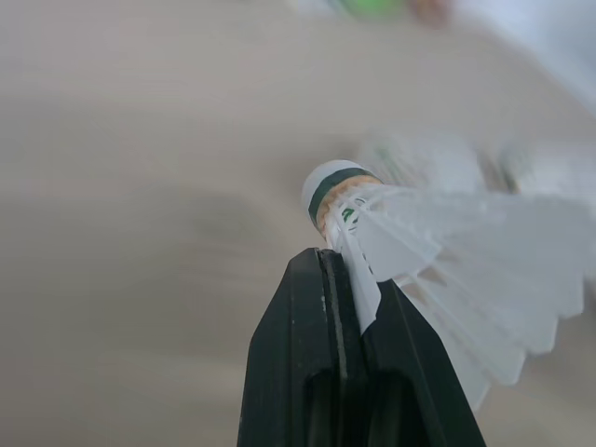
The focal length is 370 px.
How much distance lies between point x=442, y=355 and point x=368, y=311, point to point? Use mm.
14 mm
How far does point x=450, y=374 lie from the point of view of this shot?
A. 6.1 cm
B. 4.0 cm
A
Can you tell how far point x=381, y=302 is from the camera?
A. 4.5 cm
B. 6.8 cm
B
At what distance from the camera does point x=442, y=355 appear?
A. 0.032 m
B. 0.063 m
B
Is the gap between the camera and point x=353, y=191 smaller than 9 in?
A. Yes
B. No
A
